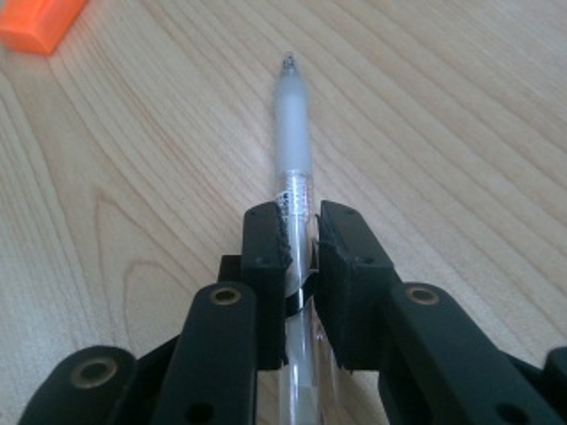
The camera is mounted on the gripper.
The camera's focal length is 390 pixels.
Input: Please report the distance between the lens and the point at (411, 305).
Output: 65mm.
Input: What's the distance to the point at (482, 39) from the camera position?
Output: 149mm.
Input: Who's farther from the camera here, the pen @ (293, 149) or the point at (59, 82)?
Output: The point at (59, 82).
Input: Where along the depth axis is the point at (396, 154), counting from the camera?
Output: 129mm.
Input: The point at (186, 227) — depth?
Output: 122mm.
